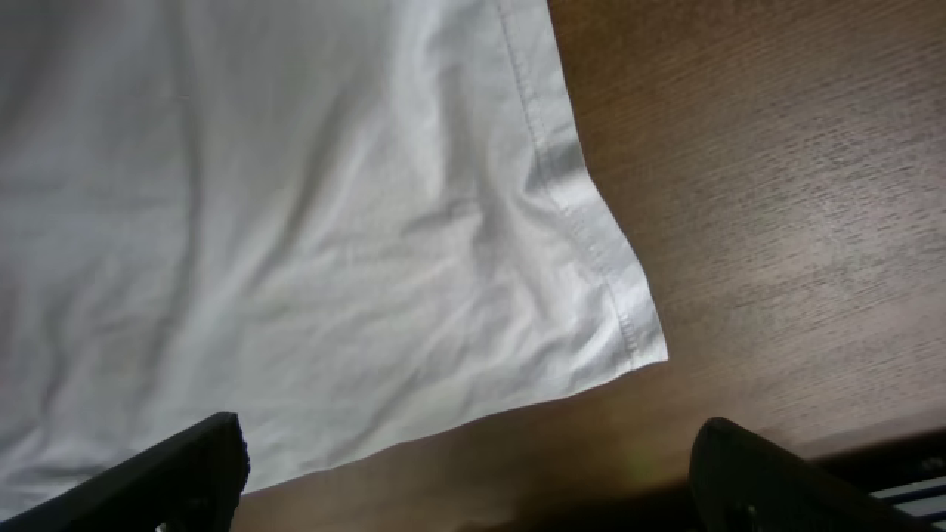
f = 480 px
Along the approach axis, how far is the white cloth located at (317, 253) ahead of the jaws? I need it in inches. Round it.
6 inches
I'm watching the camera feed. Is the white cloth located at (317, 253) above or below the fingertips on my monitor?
above
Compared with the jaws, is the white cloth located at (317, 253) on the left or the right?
left
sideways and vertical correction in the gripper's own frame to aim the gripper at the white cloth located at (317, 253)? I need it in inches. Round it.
left 3 inches / down 1 inch
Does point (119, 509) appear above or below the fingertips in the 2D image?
below
